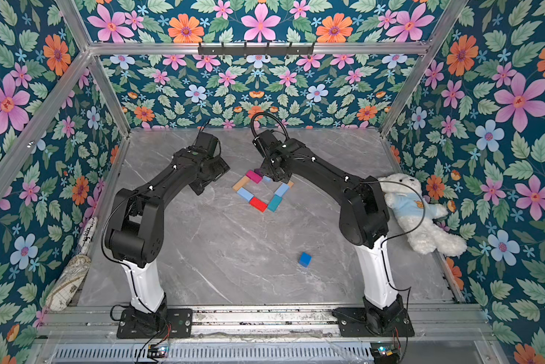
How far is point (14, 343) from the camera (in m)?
0.672
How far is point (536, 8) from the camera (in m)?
0.626
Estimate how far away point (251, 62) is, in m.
1.009
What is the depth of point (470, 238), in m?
0.821
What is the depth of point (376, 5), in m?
0.851
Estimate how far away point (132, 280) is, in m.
0.566
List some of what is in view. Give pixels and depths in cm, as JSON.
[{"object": "blue square block", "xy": [305, 260], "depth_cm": 85.1}, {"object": "black hook rail", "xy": [268, 50], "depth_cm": 93.4}, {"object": "aluminium front rail", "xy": [456, 322], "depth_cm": 76.4}, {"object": "rolled patterned cloth", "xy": [64, 291], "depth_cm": 77.9}]
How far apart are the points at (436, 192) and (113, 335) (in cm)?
111.6
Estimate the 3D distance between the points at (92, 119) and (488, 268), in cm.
136.0
